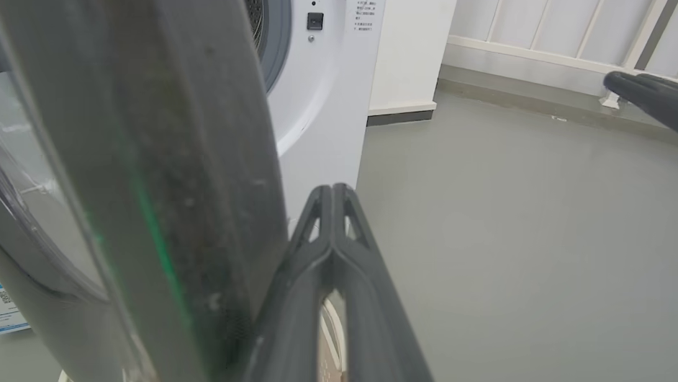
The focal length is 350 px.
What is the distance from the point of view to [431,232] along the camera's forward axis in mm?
886

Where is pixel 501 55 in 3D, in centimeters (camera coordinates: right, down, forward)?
(86.0, -72.2, 182.7)

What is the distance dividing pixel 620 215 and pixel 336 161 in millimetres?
922

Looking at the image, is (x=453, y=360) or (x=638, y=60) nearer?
(x=453, y=360)

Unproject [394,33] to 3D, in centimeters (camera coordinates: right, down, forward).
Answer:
(18.5, -53.3, 116.7)

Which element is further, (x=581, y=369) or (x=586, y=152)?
(x=586, y=152)

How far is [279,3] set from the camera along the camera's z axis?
443 mm

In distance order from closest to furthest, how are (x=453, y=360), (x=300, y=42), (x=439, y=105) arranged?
1. (x=300, y=42)
2. (x=453, y=360)
3. (x=439, y=105)

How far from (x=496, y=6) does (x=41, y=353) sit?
2.086 meters

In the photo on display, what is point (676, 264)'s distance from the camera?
85.2 cm

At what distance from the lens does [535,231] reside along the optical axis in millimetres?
921

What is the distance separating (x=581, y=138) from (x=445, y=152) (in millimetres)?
659

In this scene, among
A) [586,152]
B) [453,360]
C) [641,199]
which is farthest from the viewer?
[586,152]

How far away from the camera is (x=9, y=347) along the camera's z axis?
549 mm

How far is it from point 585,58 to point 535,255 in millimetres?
1420

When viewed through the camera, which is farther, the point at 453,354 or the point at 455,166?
the point at 455,166

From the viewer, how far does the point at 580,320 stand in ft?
2.318

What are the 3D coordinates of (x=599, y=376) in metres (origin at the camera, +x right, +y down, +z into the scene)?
(0.454, 0.325, 0.611)

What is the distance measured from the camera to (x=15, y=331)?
568mm

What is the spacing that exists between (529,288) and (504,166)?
0.538 m

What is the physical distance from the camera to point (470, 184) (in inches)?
42.45

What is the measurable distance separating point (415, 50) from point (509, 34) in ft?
2.801

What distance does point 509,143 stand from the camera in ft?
4.359
